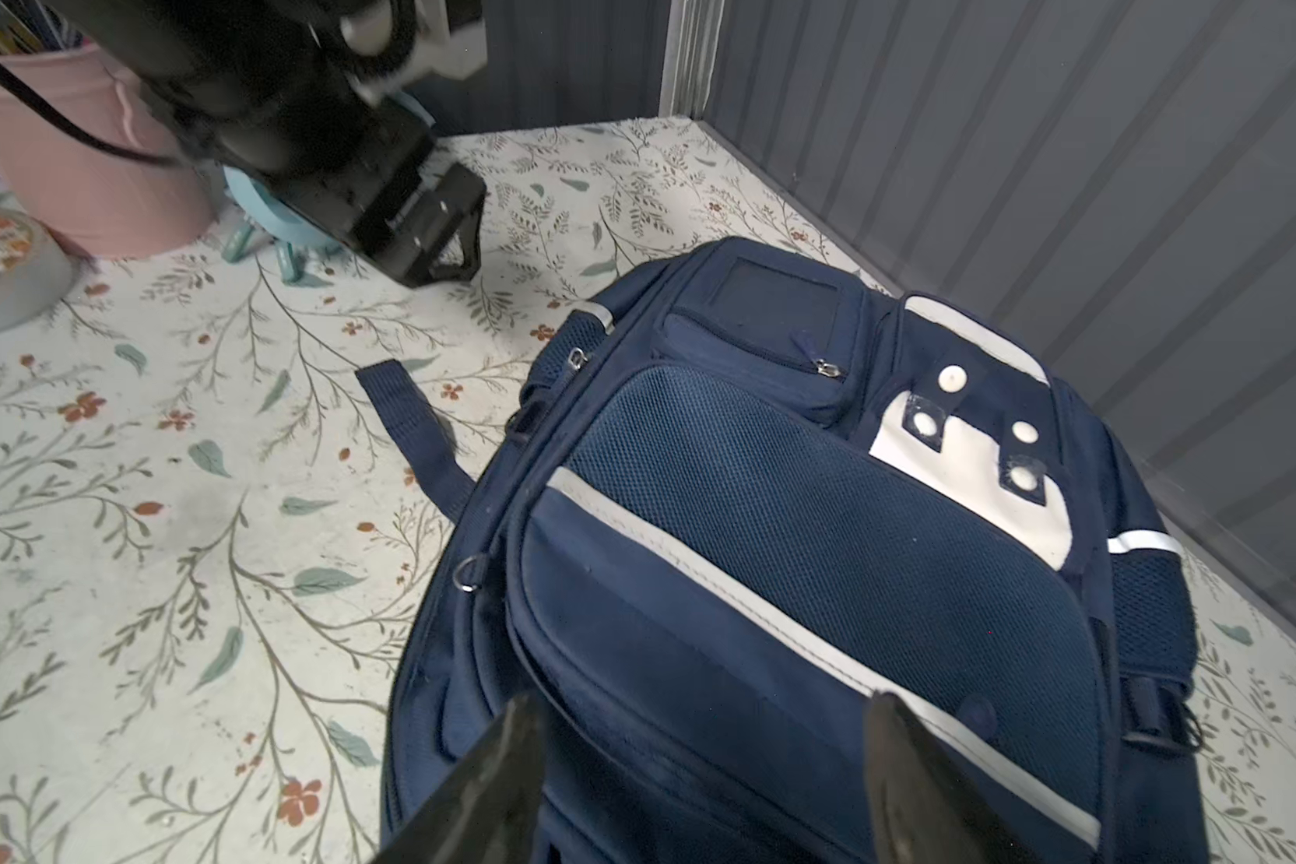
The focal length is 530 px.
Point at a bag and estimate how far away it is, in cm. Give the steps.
Location: (802, 504)
Edge pixels: (437, 570), (1179, 568)
Apparent size = sqrt((1179 - 437)**2 + (570 - 568)**2) = 742 px
True size ~ 37.1 cm
Depth = focal length * true size / apparent size = 530 * 37.1 / 742 = 26.5 cm
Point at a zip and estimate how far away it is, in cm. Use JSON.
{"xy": [812, 364], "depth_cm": 31.1}
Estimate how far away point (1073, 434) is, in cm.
32.6
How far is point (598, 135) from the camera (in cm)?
59.9
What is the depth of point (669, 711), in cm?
18.8
